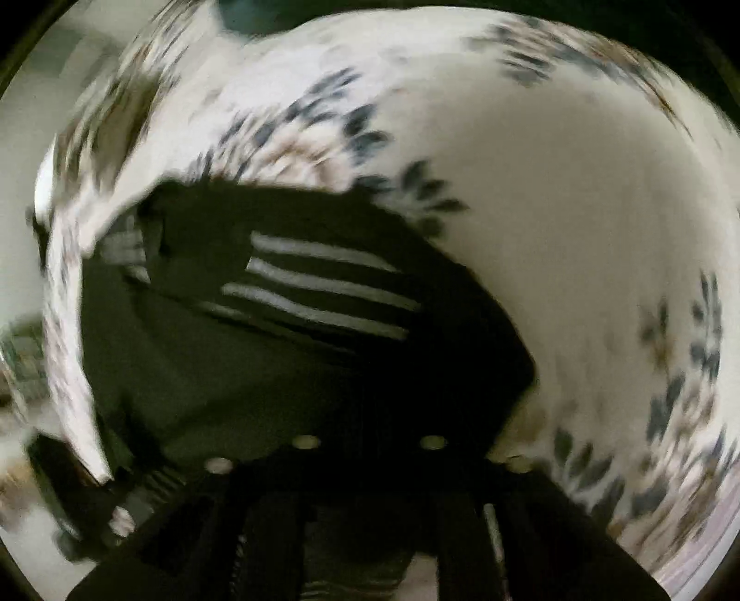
What's the depth to point 488,177, in centimetres? Leave out the unit.
=> 14.8
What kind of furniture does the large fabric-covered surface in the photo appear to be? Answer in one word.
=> Bed
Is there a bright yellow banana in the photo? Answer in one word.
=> No
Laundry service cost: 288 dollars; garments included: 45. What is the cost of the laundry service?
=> The laundry service costs 288 dollars.
What distance is there between the floral sheet located at 577,231 and point 570,104, in centimetres? Leave out the unit.
=> 10.3
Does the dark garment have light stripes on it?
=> Yes, the dark garment has light stripes on it.
